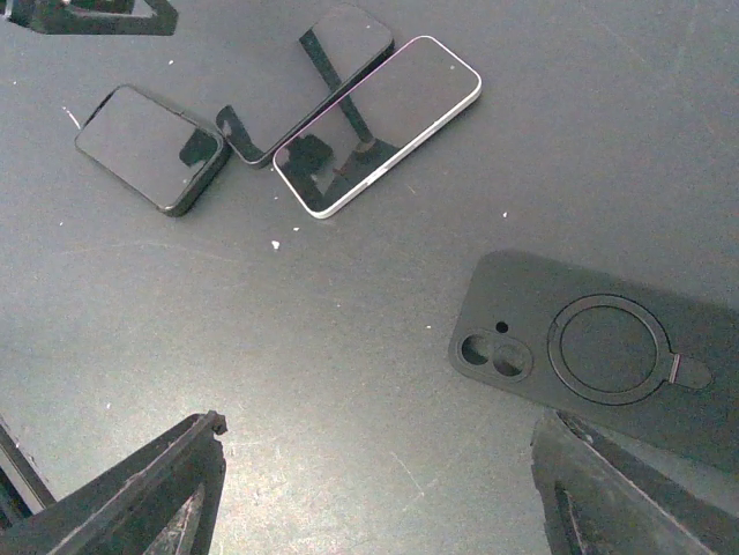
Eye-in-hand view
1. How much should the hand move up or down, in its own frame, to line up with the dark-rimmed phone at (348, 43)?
Up by 0.084m
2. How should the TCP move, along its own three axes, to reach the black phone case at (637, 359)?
Right by 0.136m, down by 0.067m, forward by 0.122m
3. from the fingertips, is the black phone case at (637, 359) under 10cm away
No
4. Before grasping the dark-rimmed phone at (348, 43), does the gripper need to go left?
Yes
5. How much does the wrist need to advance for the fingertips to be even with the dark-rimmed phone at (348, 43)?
~0.325m
